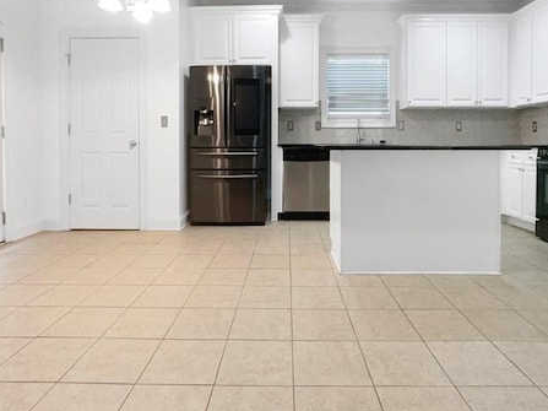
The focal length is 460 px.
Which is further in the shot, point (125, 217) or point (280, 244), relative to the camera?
point (125, 217)

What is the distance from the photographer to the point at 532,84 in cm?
497

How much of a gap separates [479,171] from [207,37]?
11.5ft

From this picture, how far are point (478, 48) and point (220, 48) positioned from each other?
3.08 meters

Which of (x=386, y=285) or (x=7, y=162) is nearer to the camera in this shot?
(x=386, y=285)

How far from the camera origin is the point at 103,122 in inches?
188

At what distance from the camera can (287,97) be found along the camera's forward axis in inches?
220

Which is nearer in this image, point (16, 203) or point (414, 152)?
point (414, 152)

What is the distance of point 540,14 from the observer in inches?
188

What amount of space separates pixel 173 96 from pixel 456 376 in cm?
392

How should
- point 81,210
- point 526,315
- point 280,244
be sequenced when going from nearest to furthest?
point 526,315, point 280,244, point 81,210

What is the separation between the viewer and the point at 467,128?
19.3 ft

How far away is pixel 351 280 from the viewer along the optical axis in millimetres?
2965

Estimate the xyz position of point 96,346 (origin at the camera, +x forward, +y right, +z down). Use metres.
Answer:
(1.98, -0.76, 0.60)

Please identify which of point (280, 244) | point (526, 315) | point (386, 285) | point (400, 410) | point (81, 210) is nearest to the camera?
point (400, 410)

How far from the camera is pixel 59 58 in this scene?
470 centimetres

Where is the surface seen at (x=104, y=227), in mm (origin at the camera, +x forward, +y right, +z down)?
(4885, -1803, 231)

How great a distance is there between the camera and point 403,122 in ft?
19.4

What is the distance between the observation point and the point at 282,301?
256cm

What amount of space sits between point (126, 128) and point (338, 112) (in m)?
2.72

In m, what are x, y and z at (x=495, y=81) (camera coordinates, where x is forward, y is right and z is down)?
(5.47, 2.67, -1.49)

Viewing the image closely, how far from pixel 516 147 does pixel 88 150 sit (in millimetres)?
3998

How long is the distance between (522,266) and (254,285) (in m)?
1.97
